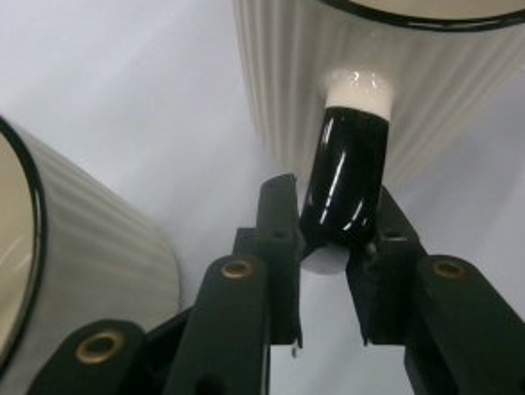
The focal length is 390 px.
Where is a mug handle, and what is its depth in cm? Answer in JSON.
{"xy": [341, 203], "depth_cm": 7.0}
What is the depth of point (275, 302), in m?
0.075
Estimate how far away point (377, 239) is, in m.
0.076
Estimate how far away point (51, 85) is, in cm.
20.6
